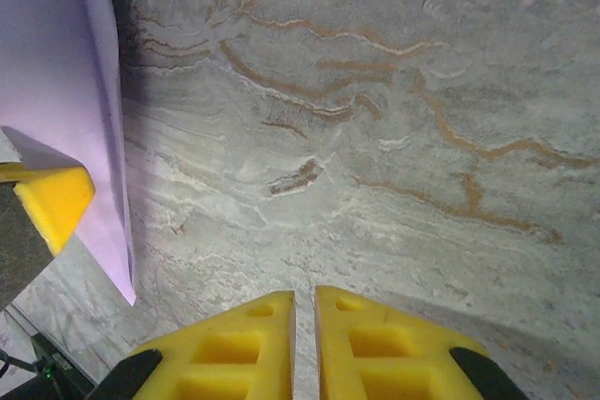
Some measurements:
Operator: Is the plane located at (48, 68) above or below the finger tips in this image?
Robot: In the image, the plane located at (48, 68) is above the finger tips.
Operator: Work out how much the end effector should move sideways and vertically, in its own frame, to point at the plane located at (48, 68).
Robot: Move the gripper 108 millimetres to the left and 36 millimetres up.
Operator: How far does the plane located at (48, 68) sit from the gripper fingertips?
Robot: 150 millimetres from the fingertips.
